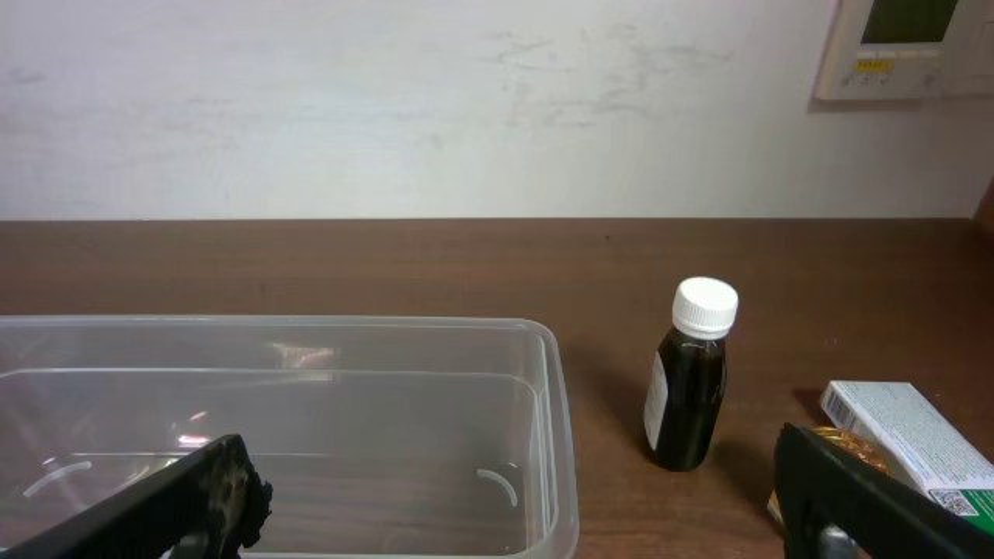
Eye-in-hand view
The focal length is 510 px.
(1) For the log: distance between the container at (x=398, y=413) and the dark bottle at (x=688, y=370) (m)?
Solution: 0.164
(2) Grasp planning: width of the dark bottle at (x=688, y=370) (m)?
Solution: 0.037
